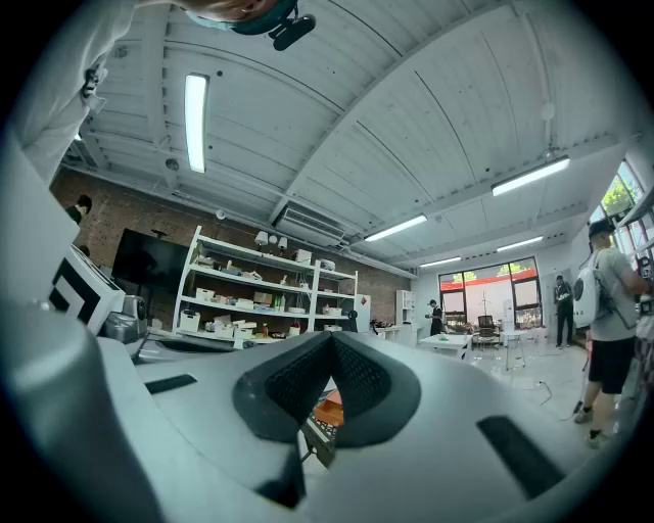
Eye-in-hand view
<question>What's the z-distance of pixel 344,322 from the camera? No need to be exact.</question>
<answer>3.2 m.</answer>
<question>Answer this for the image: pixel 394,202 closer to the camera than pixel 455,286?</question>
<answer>Yes.</answer>
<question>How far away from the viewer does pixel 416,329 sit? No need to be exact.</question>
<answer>4.4 m.</answer>
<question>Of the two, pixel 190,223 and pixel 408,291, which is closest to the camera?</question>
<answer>Pixel 190,223.</answer>
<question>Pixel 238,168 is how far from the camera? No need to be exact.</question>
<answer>1.9 m.</answer>
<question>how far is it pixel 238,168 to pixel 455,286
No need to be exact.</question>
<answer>6.8 m.</answer>
